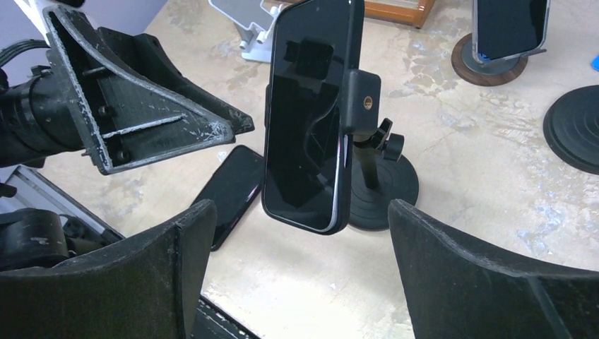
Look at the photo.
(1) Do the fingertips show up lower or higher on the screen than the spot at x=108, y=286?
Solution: The fingertips are higher in the image.
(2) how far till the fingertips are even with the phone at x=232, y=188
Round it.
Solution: It's 18 cm.
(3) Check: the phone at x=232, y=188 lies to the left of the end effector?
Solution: Yes
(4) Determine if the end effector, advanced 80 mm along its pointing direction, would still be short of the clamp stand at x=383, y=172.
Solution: Yes
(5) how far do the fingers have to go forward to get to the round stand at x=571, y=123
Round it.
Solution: Around 18 cm to go.
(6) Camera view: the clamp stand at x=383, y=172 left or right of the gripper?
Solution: Easy: right.
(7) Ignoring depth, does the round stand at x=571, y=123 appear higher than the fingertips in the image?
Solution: Yes.
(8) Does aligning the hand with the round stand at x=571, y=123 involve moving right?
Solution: Yes
